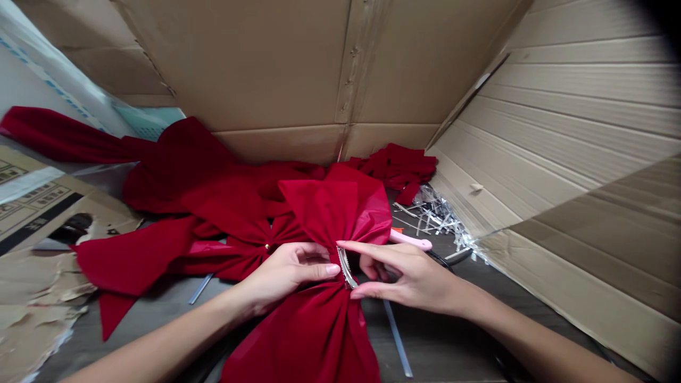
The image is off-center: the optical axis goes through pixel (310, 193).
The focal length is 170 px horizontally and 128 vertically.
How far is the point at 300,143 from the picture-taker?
0.45m

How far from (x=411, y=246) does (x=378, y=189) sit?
14.3cm

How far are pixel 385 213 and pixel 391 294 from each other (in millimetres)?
152

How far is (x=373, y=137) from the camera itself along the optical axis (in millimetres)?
483

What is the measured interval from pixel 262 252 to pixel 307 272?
0.350ft

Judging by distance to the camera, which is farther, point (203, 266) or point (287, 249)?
point (203, 266)

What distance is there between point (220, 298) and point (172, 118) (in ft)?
1.49

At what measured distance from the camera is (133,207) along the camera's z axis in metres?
0.34

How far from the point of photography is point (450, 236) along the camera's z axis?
1.105ft

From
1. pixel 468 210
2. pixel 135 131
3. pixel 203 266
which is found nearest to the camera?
pixel 203 266

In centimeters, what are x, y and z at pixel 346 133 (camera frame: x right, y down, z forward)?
(9.6, -21.5, 46.1)

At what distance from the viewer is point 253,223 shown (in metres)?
0.31

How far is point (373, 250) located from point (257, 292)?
0.13 meters

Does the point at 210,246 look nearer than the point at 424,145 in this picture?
Yes

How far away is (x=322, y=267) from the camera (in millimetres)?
203

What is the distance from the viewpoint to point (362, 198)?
0.28m

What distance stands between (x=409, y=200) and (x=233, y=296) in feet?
1.37

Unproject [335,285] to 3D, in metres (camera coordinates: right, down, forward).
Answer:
(0.029, 0.139, 0.196)

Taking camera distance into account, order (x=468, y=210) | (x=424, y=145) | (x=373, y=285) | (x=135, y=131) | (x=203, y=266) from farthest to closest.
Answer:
(x=424, y=145), (x=135, y=131), (x=468, y=210), (x=203, y=266), (x=373, y=285)

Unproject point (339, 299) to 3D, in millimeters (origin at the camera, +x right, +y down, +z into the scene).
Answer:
(31, 154, 189)

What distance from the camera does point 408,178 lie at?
0.47 metres

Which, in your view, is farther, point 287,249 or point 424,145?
point 424,145

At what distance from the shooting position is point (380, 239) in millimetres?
262
